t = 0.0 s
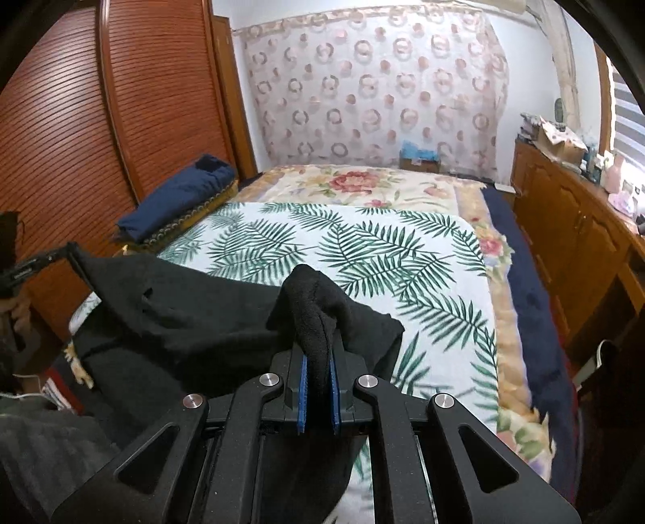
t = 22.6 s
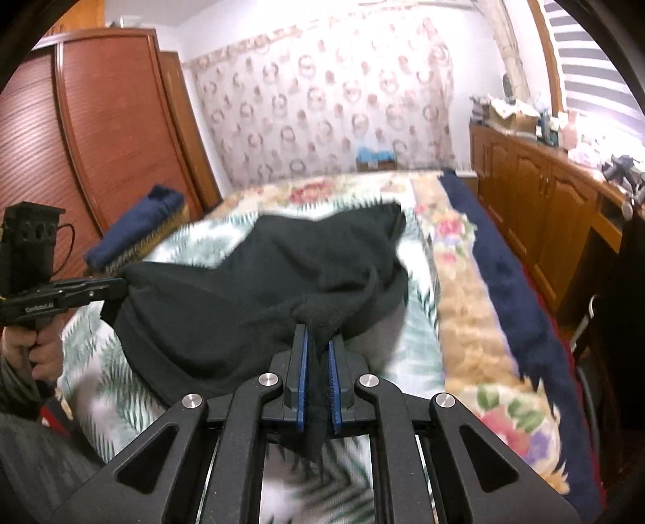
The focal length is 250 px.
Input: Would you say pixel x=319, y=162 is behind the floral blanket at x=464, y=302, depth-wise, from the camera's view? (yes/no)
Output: yes
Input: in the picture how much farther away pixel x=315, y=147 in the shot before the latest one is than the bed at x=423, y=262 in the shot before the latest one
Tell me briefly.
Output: by 176 cm
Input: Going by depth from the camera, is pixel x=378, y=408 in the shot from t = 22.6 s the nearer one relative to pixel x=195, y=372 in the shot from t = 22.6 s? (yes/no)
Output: yes
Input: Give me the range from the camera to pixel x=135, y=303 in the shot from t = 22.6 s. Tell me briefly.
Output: I'd estimate 16 cm.
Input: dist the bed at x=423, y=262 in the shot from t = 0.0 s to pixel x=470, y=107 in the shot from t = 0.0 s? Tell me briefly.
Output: Just about 192 cm.
